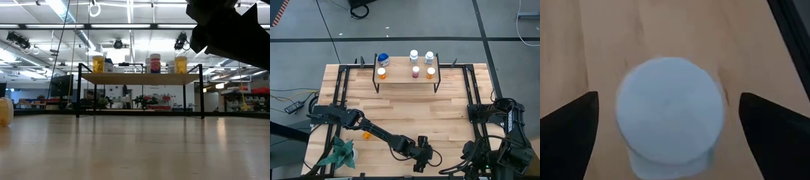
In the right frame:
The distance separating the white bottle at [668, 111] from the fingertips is 23mm.
